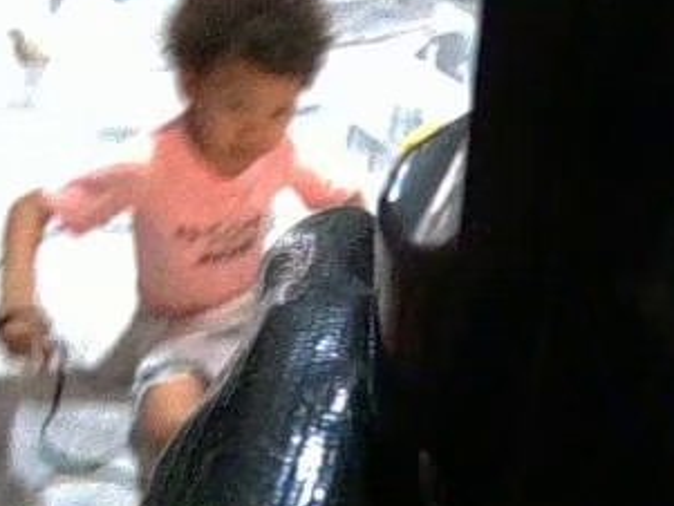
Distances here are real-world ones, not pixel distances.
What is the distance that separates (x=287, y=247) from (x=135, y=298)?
1.333 metres

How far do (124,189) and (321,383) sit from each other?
108.2cm

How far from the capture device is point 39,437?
1.170m

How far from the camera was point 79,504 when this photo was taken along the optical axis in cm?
109.0

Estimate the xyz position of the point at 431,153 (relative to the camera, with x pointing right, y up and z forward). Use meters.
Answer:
(0.006, 0.007, 0.062)

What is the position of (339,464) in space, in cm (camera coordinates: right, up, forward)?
(0.0, -1.4, 6.4)

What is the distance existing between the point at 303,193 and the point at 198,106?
236mm

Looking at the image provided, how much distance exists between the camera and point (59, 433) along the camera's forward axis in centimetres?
117.8

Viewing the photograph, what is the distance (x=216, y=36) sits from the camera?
0.981 metres

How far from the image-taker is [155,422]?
111.3 cm

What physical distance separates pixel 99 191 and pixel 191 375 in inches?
9.81

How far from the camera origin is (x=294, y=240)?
0.085m

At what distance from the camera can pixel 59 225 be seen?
1.124 meters

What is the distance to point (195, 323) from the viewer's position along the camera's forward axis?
1.224 metres

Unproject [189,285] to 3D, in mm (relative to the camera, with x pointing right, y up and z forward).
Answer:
(-185, -40, 1196)

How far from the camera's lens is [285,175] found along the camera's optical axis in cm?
118.3
